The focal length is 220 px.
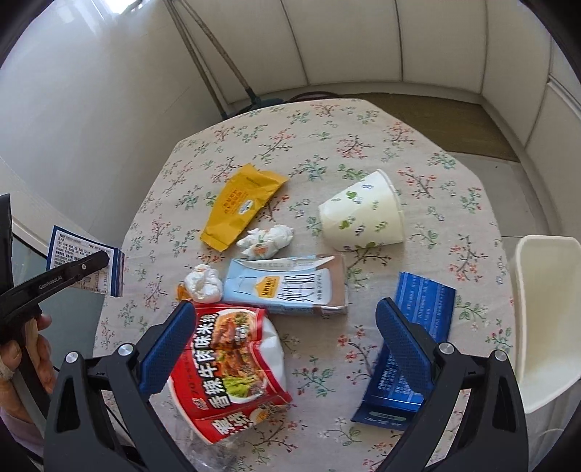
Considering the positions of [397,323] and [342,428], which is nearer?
[397,323]

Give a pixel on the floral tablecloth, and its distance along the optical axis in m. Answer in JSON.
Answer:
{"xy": [291, 145], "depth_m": 0.322}

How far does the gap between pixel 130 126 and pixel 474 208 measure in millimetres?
773

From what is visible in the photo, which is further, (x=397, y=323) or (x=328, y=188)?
(x=328, y=188)

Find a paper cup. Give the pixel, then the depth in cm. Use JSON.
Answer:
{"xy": [365, 218], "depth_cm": 20.4}

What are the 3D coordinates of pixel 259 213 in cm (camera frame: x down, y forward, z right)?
(-3.5, 28.8, -3.4)

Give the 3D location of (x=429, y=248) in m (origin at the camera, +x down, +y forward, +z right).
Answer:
(0.009, 0.203, 0.152)

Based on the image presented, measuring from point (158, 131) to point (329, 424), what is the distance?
788 millimetres

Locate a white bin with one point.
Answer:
[545,320]

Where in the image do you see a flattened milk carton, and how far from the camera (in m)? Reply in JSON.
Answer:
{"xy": [287, 289], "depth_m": 0.202}

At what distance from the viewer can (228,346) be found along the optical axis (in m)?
0.15

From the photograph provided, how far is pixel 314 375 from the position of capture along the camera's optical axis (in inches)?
7.15

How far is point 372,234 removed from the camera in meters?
0.20

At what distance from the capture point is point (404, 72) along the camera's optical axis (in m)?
0.62

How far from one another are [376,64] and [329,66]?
0.19 meters

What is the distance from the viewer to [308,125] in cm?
33.5

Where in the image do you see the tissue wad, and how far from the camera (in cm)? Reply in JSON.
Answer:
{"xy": [203, 285], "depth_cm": 18.4}

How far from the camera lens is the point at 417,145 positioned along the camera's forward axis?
28.1cm

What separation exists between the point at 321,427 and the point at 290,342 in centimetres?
9.5

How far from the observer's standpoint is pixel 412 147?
280 mm

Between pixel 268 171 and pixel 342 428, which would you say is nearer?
pixel 342 428

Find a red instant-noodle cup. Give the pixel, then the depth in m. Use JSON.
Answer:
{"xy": [232, 367], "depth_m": 0.143}

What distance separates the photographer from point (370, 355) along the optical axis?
0.18 m
